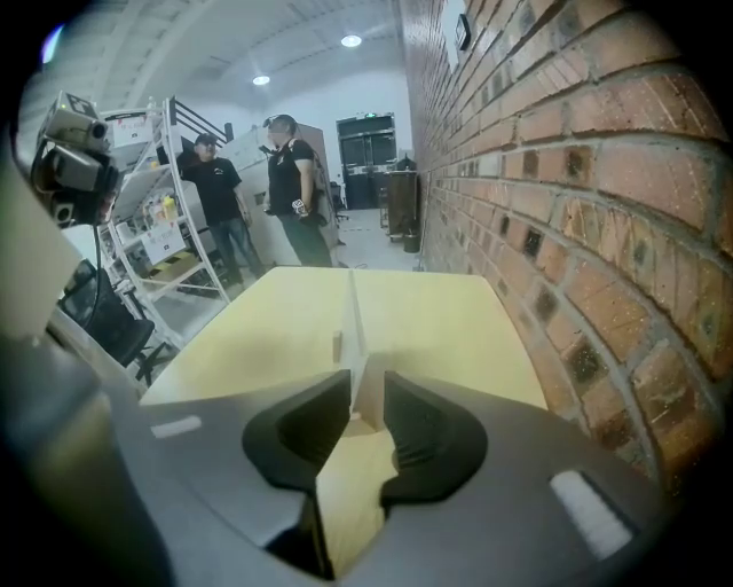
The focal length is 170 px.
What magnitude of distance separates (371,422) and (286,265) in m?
2.38

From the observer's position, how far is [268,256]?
2185 mm

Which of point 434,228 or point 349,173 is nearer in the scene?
point 434,228

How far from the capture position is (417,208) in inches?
90.33

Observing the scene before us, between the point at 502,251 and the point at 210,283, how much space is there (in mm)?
2961

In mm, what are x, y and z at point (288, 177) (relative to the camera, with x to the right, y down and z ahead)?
(-667, -935, 1239)

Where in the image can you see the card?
(356, 327)

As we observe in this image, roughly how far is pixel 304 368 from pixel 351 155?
5.71 meters

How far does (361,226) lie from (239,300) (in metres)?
3.60

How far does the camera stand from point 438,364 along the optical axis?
0.22 metres

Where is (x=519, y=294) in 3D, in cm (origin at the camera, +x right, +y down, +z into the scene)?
(26.0, 1.0, 24.0)

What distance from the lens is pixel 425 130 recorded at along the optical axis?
128.0 cm

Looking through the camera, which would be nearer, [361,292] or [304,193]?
[361,292]

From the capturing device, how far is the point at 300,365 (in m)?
0.23

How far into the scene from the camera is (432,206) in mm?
1243

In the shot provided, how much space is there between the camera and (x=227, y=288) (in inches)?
79.23

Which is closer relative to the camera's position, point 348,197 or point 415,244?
point 415,244

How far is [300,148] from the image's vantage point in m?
1.15
